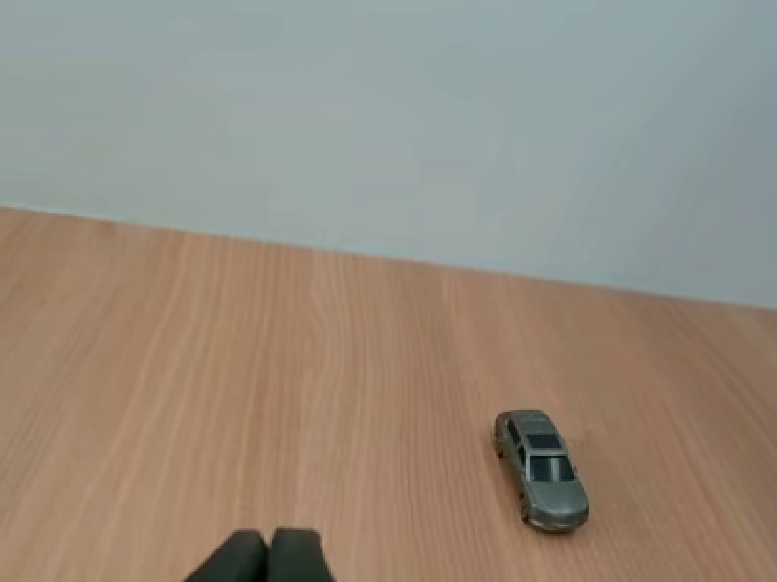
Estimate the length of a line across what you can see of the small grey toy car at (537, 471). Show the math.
True span: about 2.6 cm
Edges: (516, 480), (571, 458)
Span in pixels = sqrt((571 - 516)^2 + (480 - 458)^2) = 59 px
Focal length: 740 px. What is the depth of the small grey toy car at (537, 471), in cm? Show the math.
Depth = focal length * true span / span in pixels = 740 * 2.6 / 59 = 32.6 cm
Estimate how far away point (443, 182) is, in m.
0.47
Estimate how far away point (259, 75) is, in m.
0.42
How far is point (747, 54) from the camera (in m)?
0.43
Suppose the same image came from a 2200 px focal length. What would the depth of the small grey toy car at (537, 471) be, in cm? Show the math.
Depth = focal length * true span / span in pixels = 2200 * 2.6 / 59 = 96.9 cm
